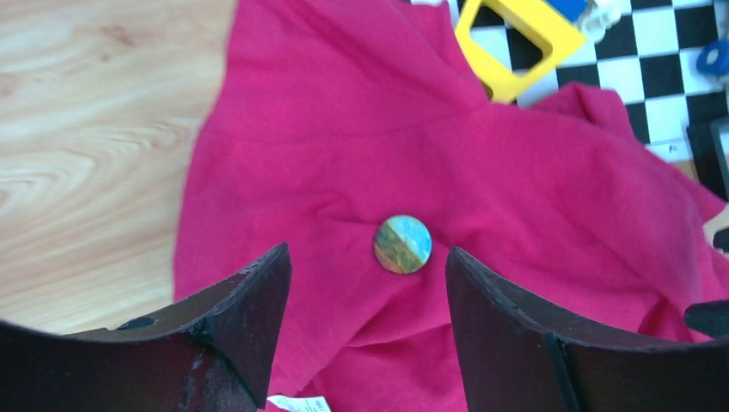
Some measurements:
<question>Which way does the garment at (533, 197) need to move, left or right, to be horizontally centred in the photo?
[A] right
[B] left</question>
<answer>B</answer>
<question>So if the brooch at (403, 244) were to go to where the garment at (533, 197) is, what's that move in the camera's left/right, up/down and forward/back?
[A] left 9.8 cm, up 3.5 cm, forward 0.2 cm
[B] right 9.8 cm, up 3.5 cm, forward 0.2 cm
[C] left 9.8 cm, down 3.5 cm, forward 0.2 cm
[D] right 9.8 cm, down 3.5 cm, forward 0.2 cm</question>
<answer>B</answer>
